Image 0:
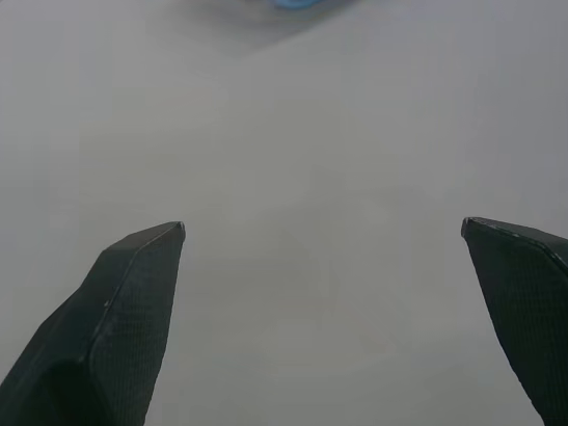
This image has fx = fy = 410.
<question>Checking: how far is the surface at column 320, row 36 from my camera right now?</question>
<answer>231 mm.</answer>
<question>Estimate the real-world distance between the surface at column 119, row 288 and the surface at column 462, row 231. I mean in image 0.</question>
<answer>Approximately 80 mm.</answer>
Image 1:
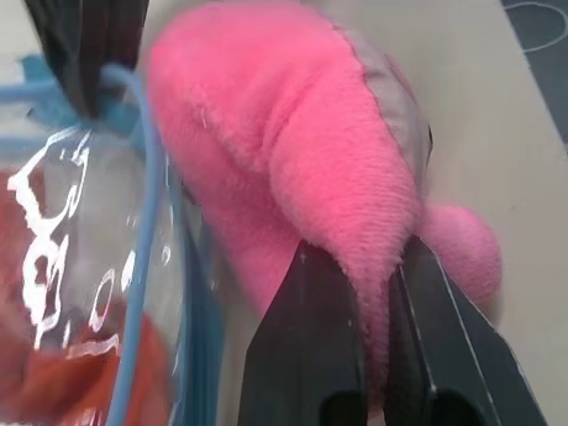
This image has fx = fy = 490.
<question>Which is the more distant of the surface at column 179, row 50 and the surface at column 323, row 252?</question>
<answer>My answer is the surface at column 179, row 50.</answer>
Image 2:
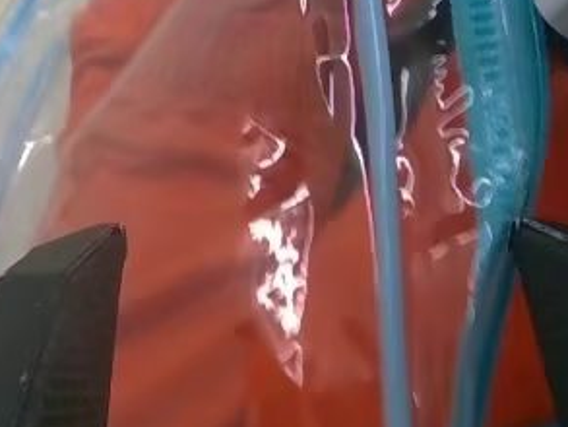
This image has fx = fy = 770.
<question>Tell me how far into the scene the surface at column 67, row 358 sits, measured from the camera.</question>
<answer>Somewhere near 71 mm.</answer>
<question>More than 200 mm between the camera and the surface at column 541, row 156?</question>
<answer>No</answer>
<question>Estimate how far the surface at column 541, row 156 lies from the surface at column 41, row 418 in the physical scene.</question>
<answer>approx 70 mm</answer>
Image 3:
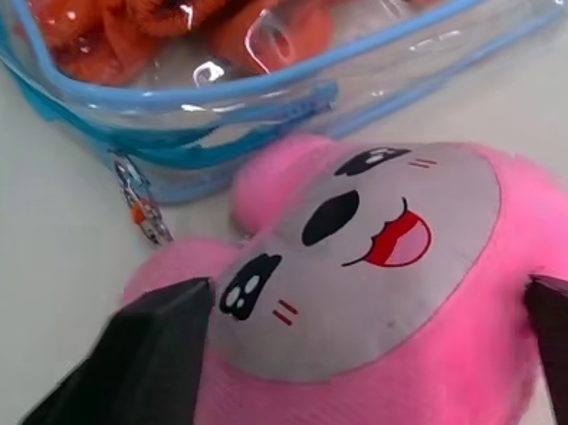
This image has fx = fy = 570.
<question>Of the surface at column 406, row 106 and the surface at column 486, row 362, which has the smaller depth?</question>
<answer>The surface at column 486, row 362 is closest.</answer>
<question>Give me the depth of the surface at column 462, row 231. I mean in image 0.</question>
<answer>102 mm from the camera.</answer>
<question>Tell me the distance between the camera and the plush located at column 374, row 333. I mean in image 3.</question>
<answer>The camera is 89 mm from the plush located at column 374, row 333.</answer>
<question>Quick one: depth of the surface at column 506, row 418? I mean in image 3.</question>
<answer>It's 95 mm away.</answer>
